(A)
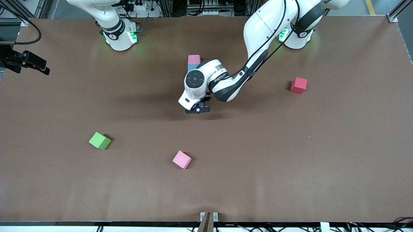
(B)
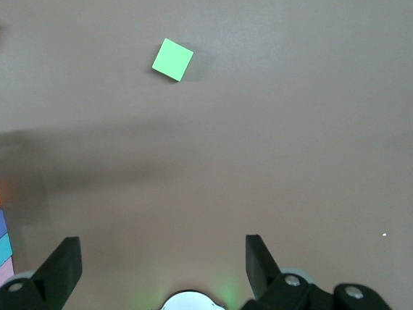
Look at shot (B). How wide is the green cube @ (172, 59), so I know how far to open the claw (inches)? It's about 2.4 inches across.
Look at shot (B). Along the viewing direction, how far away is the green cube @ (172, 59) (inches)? Its depth is about 21.1 inches.
